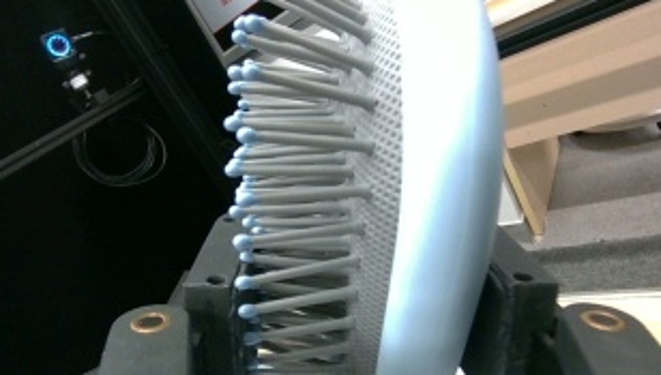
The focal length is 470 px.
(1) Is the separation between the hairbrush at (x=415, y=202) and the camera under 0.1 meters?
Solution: Yes
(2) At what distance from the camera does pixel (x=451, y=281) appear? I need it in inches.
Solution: About 2.7 inches
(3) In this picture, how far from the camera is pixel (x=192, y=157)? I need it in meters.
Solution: About 1.532 meters
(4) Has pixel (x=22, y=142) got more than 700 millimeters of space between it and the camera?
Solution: Yes
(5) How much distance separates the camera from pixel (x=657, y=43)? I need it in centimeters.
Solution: About 112.1 centimeters
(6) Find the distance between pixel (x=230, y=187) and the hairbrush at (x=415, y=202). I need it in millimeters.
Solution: About 1506 millimeters
